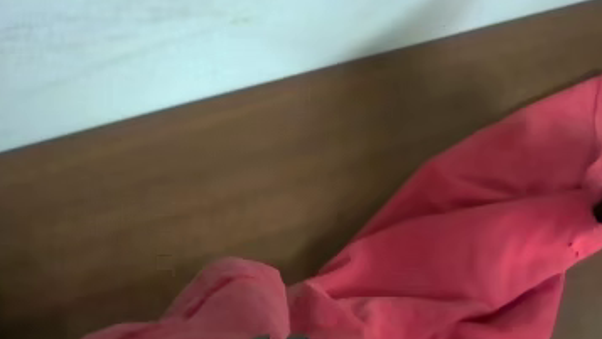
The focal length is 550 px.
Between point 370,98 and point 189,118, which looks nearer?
point 189,118

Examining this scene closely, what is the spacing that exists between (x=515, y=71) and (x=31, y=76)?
18.44 inches

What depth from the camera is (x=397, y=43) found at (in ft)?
1.870

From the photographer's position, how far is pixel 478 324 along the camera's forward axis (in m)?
0.421

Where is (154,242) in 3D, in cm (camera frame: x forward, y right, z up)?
(44.9, -12.1, -6.0)

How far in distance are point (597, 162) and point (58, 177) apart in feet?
1.594

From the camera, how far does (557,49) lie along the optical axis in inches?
23.99

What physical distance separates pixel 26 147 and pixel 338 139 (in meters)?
0.280

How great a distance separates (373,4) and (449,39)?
0.438 feet

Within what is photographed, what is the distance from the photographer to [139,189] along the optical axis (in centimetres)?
46.8

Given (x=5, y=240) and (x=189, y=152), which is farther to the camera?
(x=189, y=152)

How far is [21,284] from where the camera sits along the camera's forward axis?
1.373 feet

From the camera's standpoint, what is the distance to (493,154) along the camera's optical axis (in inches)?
19.98

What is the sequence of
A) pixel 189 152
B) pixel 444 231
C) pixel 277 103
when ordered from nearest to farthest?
pixel 444 231 < pixel 189 152 < pixel 277 103

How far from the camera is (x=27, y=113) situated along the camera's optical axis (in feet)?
1.446

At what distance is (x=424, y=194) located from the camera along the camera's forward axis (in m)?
0.484

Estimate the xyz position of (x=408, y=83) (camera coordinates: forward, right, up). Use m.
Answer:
(0.561, 0.109, 0.087)

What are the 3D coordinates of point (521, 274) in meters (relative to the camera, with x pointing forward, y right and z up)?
(0.452, 0.180, -0.085)

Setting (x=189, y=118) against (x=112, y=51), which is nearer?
(x=112, y=51)

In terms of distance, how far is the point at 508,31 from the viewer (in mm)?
614

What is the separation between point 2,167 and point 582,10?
2.102 ft

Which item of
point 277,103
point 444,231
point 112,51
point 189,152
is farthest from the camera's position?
point 277,103

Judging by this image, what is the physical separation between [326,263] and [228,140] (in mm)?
144
